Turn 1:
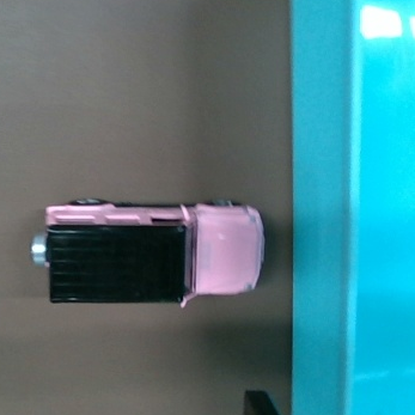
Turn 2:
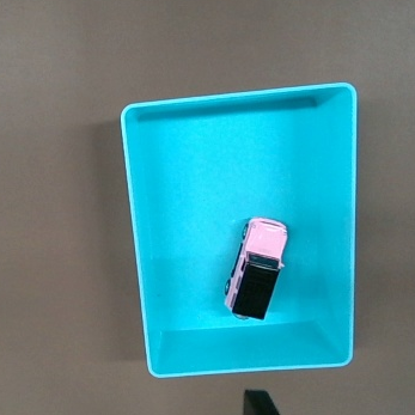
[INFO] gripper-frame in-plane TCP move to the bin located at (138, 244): right: 0.9 centimeters and up: 0.7 centimeters
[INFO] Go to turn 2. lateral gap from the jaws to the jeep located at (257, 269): right: 15.3 centimeters
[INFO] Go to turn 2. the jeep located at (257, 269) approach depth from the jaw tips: 39.3 centimeters
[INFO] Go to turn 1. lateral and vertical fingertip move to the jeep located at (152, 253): right: 1.7 centimeters and up: 4.1 centimeters
